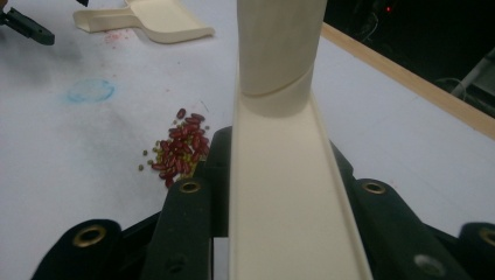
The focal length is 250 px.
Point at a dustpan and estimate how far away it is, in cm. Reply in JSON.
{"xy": [155, 20], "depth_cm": 42.9}
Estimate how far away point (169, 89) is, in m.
0.314
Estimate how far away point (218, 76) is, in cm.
34.6
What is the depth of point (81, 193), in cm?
21.0
